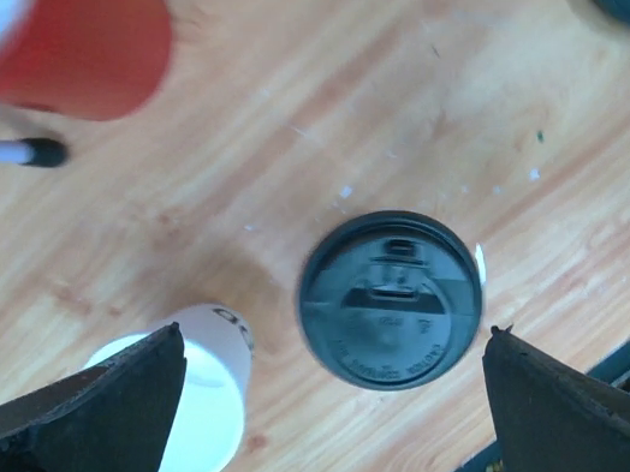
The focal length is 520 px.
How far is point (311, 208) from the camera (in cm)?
35.4
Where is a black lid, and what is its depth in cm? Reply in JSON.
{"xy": [391, 288], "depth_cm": 23.8}
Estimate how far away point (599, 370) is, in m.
0.38
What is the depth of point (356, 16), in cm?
32.8
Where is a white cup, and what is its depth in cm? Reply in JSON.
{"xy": [207, 432], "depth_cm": 26.8}
